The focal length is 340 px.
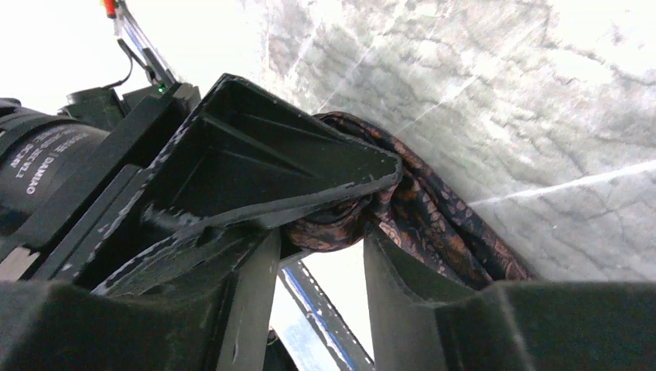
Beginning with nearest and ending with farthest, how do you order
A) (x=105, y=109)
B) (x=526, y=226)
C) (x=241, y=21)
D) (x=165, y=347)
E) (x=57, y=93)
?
(x=165, y=347) < (x=526, y=226) < (x=241, y=21) < (x=105, y=109) < (x=57, y=93)

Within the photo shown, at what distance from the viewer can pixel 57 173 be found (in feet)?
0.38

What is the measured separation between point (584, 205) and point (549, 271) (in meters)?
0.03

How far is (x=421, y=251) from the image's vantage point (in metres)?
0.15

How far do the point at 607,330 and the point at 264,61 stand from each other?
0.722 feet

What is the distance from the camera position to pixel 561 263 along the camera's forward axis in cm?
10.8

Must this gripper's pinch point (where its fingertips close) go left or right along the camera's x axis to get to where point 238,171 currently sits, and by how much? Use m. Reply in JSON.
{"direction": "left", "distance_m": 0.030}

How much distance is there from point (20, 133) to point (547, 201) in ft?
0.60

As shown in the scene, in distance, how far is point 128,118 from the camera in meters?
0.12

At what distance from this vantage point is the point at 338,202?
0.13 m

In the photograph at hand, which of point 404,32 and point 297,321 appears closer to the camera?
point 404,32

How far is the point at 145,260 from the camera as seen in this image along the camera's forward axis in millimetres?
91

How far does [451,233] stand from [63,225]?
5.13 inches

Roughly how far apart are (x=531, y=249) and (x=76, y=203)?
0.15 metres

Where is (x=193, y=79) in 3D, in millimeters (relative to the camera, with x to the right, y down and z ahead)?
(-165, -122, 393)

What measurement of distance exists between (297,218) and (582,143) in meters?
0.09

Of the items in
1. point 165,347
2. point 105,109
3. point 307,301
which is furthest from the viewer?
point 105,109

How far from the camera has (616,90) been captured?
0.251ft

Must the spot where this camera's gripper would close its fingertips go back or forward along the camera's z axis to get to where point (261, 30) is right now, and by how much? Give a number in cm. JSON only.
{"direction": "forward", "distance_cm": 5.3}

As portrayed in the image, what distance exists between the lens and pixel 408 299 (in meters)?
0.06

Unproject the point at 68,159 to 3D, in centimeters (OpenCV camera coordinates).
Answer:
(-9.4, -0.9, 11.8)

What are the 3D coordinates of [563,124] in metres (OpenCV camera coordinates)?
(0.061, -0.016, 0.089)

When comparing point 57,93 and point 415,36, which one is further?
point 57,93

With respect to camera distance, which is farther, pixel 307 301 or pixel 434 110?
pixel 307 301

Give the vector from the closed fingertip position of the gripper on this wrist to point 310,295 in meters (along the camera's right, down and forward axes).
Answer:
(-0.021, 0.108, 0.232)

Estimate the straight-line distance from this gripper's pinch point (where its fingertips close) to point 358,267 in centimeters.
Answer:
10.3

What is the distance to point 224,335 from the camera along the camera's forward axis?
0.07m
